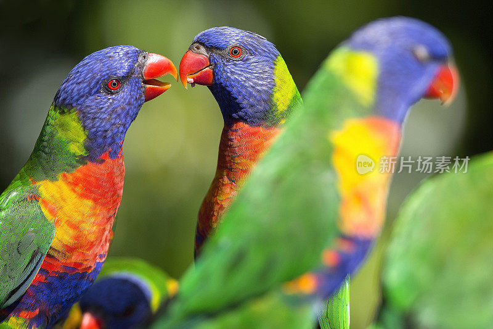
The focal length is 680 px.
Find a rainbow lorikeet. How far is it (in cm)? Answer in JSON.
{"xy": [241, 108], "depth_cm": 32.8}
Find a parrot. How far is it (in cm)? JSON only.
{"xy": [317, 179], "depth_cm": 22.3}
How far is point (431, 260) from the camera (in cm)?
22.2
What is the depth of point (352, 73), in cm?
23.4
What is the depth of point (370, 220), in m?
0.22
